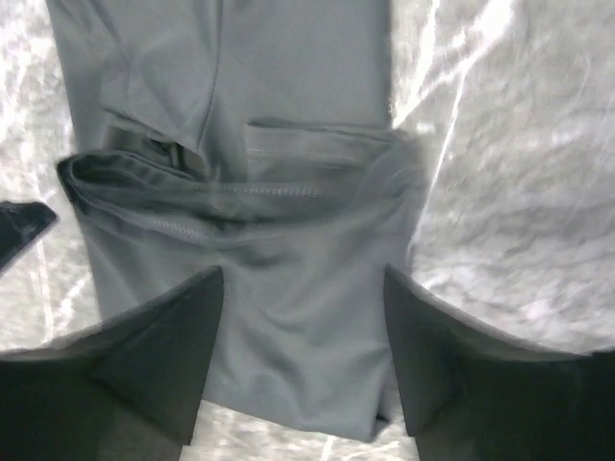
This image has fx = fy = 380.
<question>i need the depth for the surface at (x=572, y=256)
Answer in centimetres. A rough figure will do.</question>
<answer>17 cm.</answer>
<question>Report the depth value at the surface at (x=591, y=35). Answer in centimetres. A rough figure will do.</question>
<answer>15 cm.</answer>
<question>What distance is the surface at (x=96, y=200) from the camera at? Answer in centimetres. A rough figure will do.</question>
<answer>25 cm.</answer>
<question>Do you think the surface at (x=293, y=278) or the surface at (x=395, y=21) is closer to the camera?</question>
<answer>The surface at (x=395, y=21).</answer>
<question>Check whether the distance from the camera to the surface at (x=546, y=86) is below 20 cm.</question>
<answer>Yes.</answer>
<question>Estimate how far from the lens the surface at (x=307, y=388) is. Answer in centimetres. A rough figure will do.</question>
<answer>24 cm.</answer>
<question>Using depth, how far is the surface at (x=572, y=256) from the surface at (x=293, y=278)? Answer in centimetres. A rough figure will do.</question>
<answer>15 cm.</answer>
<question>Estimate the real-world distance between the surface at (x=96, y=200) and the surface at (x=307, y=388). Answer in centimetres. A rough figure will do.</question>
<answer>18 cm.</answer>
